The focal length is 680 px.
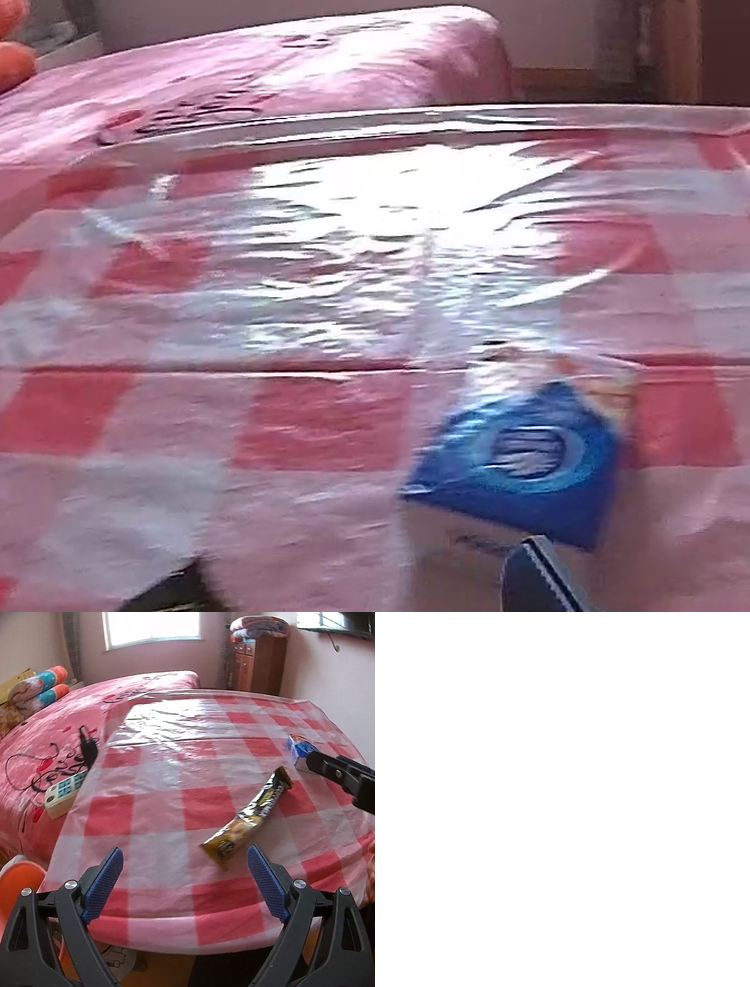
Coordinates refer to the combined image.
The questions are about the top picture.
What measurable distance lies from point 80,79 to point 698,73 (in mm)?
1540

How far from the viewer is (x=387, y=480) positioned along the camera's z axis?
8.12 inches

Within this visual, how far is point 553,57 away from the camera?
2.469 meters

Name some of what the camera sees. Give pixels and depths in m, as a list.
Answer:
- blue carton [518, 477]: 0.169 m

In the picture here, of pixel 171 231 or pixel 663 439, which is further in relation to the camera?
pixel 171 231

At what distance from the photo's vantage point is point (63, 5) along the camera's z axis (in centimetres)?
268.7

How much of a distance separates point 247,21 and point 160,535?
2831mm

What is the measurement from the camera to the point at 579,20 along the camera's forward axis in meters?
2.367

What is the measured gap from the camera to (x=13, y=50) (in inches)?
74.52

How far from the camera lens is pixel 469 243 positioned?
12.56 inches

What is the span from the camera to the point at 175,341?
284 mm

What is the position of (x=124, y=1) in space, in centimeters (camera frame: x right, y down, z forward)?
(-106.2, -139.8, 272.9)

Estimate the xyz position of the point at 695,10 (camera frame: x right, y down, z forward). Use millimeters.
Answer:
(754, -663, 1330)

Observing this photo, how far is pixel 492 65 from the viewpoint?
145.4 centimetres

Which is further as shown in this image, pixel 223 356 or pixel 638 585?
pixel 223 356

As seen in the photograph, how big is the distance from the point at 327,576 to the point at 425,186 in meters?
0.247

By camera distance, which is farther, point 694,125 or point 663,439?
point 694,125

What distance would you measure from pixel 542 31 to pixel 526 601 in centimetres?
264.9
